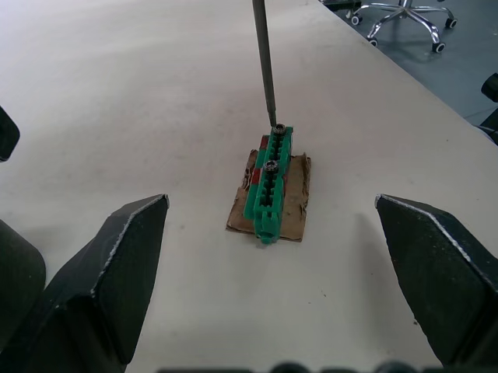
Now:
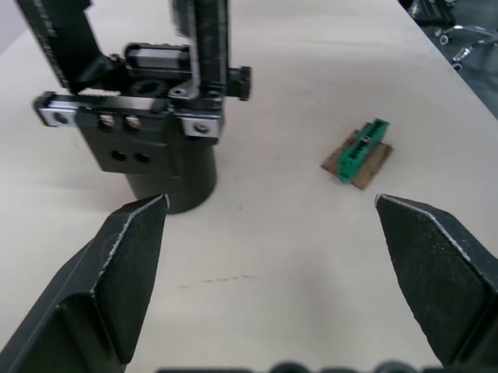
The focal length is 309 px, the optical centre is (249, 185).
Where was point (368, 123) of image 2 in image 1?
[266, 137]
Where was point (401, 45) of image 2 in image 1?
[300, 24]
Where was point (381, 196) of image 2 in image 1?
on the gripper
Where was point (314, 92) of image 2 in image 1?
[197, 104]
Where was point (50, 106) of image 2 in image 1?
out of view
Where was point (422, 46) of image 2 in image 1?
[325, 21]
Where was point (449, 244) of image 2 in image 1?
on the gripper
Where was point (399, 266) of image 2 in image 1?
on the gripper
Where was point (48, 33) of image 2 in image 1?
out of view
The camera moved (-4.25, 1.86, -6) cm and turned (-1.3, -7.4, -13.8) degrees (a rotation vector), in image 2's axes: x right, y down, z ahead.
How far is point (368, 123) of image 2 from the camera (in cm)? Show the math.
In image 1: (266, 137)
Lens distortion: small
Without the rotation = (266, 137) rotated by (1.3, 7.4, 13.8) degrees = (318, 139)
Disparity in x = 318 - 368 = -50 px
Pixels from centre = 318 - 249 = 69 px
Depth = (focal length · move right - pixels from centre · move ahead) / disparity = (309 · (-4.25) - 69 · (-6)) / (-50) = (-1313.25 - (-414)) / (-50) = -899.25 / (-50) = 18.0 cm
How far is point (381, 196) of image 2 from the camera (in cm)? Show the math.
In image 1: it moves with the camera, so can't triangulate
Estimated depth ≈ 9.7 cm
